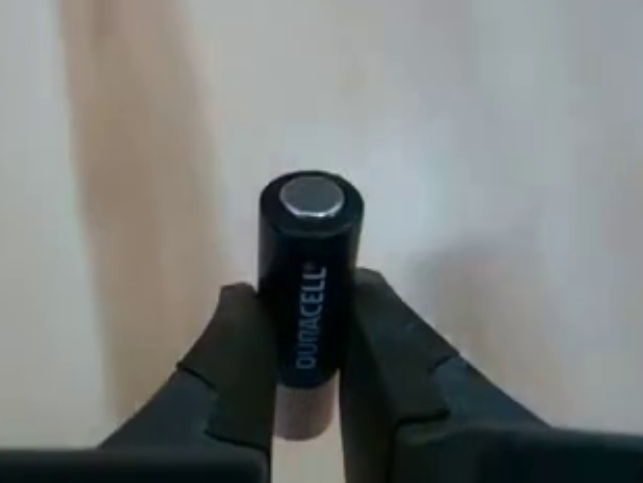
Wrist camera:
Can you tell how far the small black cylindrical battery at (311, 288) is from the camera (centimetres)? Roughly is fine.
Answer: 10
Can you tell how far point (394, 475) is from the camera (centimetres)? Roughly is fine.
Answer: 7
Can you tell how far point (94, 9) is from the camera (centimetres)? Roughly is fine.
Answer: 20
